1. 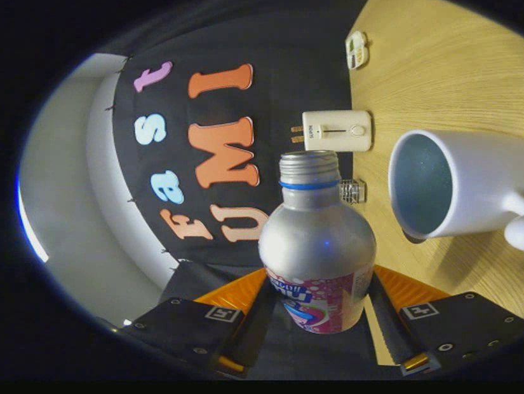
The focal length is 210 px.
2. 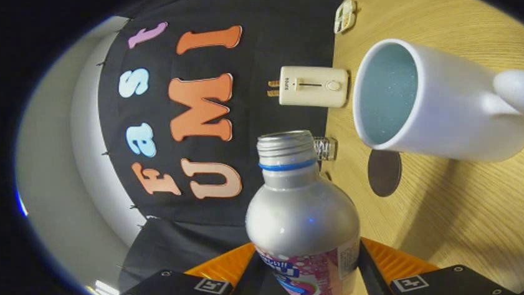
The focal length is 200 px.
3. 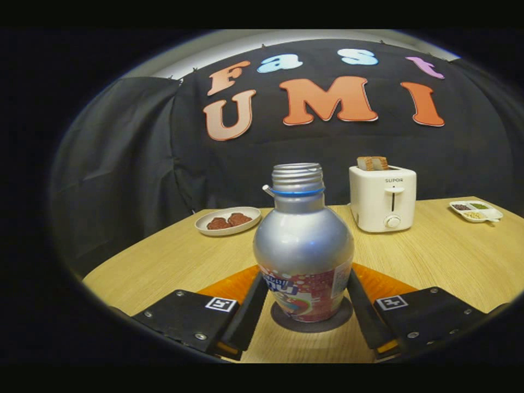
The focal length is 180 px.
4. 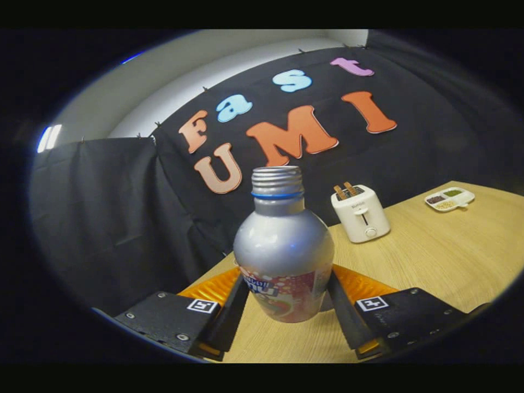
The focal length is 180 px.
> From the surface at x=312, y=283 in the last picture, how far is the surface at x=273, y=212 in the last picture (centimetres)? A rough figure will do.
6
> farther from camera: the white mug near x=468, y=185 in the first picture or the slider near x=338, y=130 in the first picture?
slider
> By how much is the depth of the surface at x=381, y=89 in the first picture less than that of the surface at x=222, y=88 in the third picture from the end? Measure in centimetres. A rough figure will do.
49
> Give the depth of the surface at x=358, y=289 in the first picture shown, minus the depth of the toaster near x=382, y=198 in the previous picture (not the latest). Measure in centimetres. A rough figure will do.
-18
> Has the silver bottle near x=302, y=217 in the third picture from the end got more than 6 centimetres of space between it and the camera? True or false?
true
